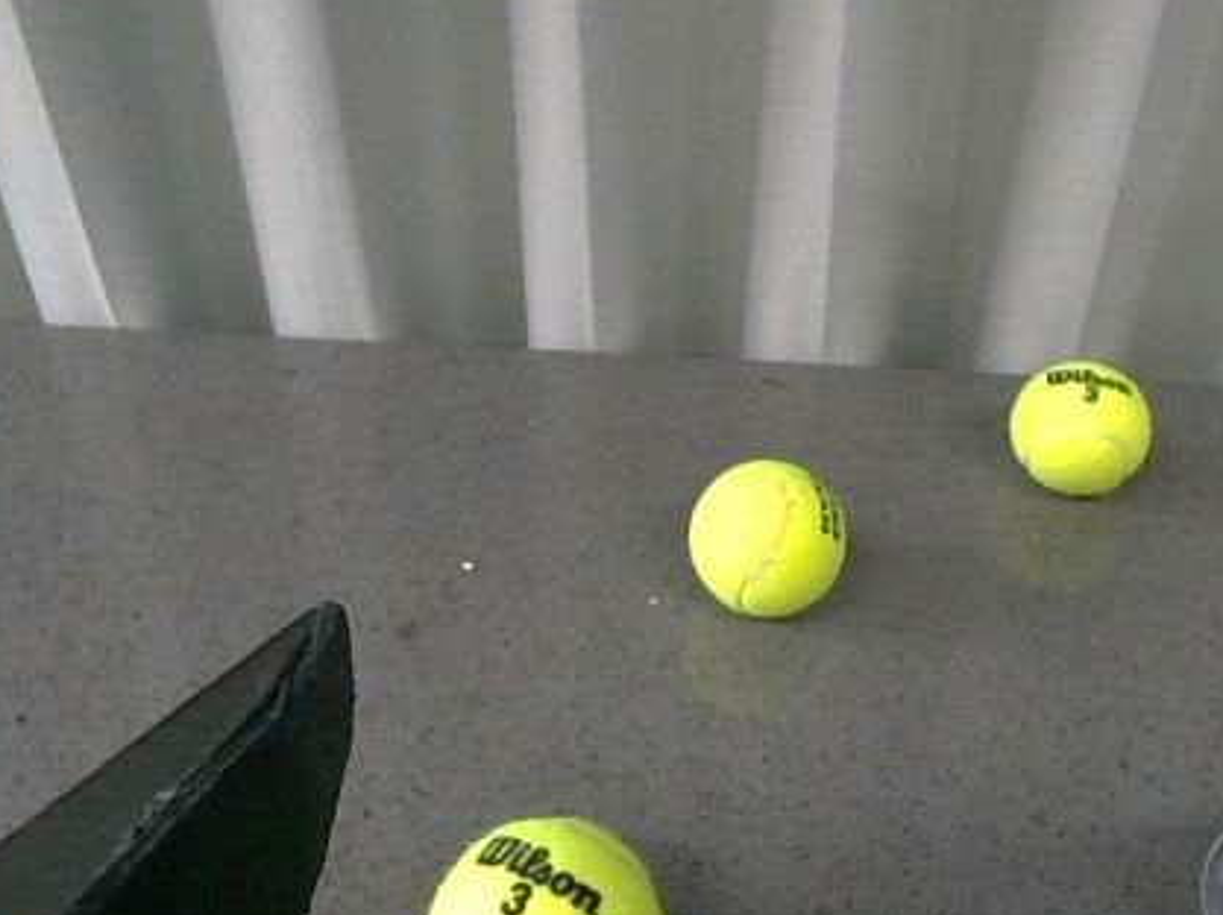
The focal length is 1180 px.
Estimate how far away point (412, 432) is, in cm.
61.6
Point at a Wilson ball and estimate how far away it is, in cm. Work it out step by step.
Position in the image: (1077, 420)
Edges: (1010, 429), (1151, 429)
Size in the image = 1151 − 1010 = 141 px
Physical size ≈ 6.8 cm
Depth = focal length × physical size ÷ size in the image = 1180 × 6.8 ÷ 141 = 56.9 cm
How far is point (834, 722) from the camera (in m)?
0.457
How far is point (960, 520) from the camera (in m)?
0.579
